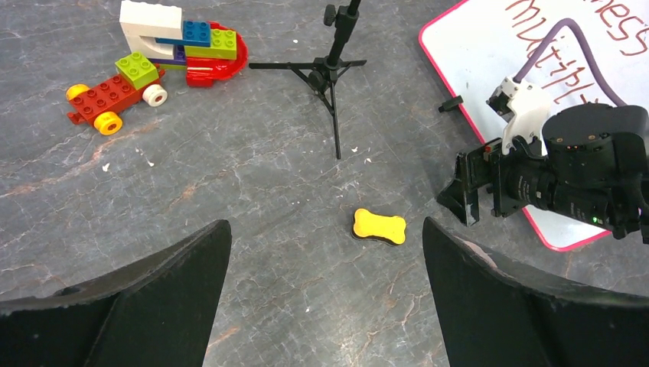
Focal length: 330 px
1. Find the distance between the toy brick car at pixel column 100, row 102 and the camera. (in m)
It's roughly 0.377 meters from the lens.
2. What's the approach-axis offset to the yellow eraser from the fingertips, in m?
About 0.148 meters along the axis.
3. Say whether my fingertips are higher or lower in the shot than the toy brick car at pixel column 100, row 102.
The fingertips are lower in the shot.
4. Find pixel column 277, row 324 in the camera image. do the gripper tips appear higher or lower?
The gripper tips are higher in the camera image.
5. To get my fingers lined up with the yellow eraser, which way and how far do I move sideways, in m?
Should be 0.065 meters to the right.
